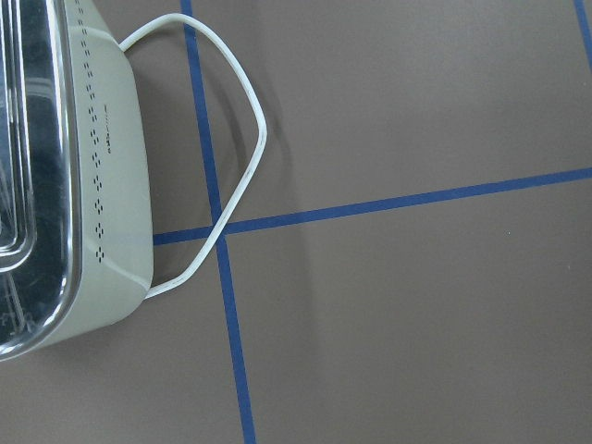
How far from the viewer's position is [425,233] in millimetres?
404

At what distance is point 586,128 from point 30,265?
1.605 ft

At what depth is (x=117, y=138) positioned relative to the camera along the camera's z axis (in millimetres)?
288

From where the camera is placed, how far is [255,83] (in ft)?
1.336

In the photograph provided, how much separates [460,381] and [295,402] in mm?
151

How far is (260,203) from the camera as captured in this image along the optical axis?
395 mm

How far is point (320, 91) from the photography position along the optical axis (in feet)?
1.350

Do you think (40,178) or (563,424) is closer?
(40,178)

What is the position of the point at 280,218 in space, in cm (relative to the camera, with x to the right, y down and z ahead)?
(-1.4, -0.5, 39.5)

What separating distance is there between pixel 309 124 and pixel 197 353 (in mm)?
233

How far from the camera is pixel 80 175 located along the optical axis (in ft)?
0.710

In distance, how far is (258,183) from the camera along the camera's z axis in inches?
15.62

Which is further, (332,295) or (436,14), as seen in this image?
(436,14)

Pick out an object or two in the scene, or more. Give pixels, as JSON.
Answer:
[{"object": "white cord", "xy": [262, 135]}]

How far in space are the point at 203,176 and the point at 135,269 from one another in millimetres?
118

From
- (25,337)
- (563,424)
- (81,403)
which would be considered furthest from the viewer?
(563,424)

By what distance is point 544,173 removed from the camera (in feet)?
1.380

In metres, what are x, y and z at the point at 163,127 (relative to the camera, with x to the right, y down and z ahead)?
(-0.123, -0.089, 0.396)
